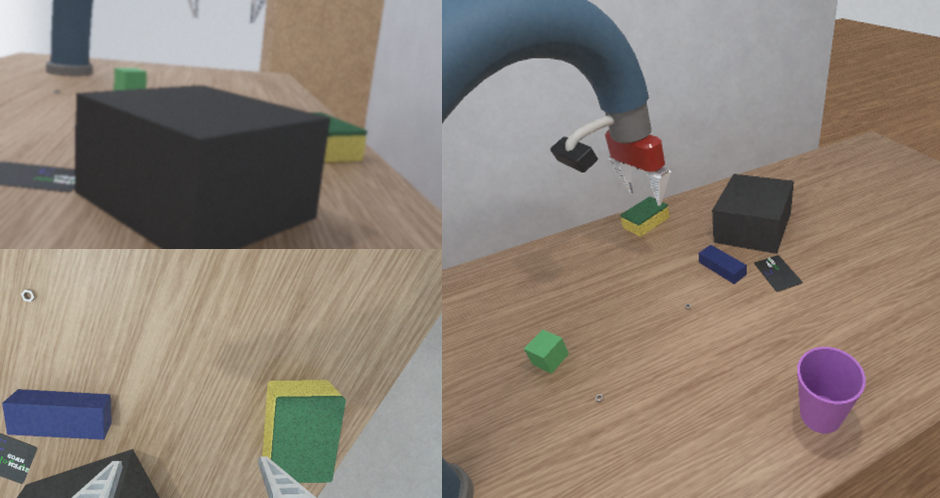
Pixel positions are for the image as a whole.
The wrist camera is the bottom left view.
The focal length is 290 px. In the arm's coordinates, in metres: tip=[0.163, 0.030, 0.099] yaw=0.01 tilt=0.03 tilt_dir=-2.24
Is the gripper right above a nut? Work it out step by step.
Nut: at (26, 297)
Spot straight below the gripper: (191, 354)
Offset right in the picture ~ -0.142 m
Offset up in the picture ~ 0.056 m
Picture right, in the arm's axes = (cos(yaw), sin(yaw)) = (cos(0.01), sin(0.01)) = (1.000, 0.010)
Picture up, in the arm's axes = (-sin(yaw), cos(yaw)) = (-0.010, 1.000)
Move = offset right * picture right + offset up * picture up = -0.142 * (1.000, 0.010) + 0.056 * (-0.010, 1.000) = (-0.143, 0.055) m
Target = tip + move = (0.163, 0.030) + (-0.143, 0.055) = (0.020, 0.085) m
Length of the move = sqrt((-0.143)**2 + 0.055**2) = 0.153 m
Lined up (within 0.02 m)? 0.153 >= 0.02, so no
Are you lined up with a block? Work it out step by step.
Block: at (57, 414)
Spot straight below the gripper: (191, 354)
Offset right in the picture ~ -0.120 m
Offset up in the picture ~ -0.045 m
Picture right, in the arm's axes = (cos(yaw), sin(yaw)) = (cos(0.01), sin(0.01)) = (1.000, 0.010)
Picture up, in the arm's axes = (-sin(yaw), cos(yaw)) = (-0.010, 1.000)
Move = offset right * picture right + offset up * picture up = -0.120 * (1.000, 0.010) + (-0.045) * (-0.010, 1.000) = (-0.120, -0.046) m
Target = tip + move = (0.163, 0.030) + (-0.120, -0.046) = (0.043, -0.016) m
Length of the move = sqrt((-0.120)**2 + (-0.046)**2) = 0.129 m
Lined up (within 0.02 m)? 0.129 >= 0.02, so no
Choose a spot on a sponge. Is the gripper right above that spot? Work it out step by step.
Sponge: at (303, 428)
Spot straight below the gripper: (191, 354)
Offset right in the picture ~ 0.097 m
Offset up in the picture ~ -0.057 m
Picture right, in the arm's axes = (cos(yaw), sin(yaw)) = (cos(0.01), sin(0.01)) = (1.000, 0.010)
Picture up, in the arm's axes = (-sin(yaw), cos(yaw)) = (-0.010, 1.000)
Move = offset right * picture right + offset up * picture up = 0.097 * (1.000, 0.010) + (-0.057) * (-0.010, 1.000) = (0.098, -0.056) m
Target = tip + move = (0.163, 0.030) + (0.098, -0.056) = (0.261, -0.026) m
Length of the move = sqrt(0.098**2 + (-0.056)**2) = 0.113 m
Lined up (within 0.02 m)? 0.113 >= 0.02, so no
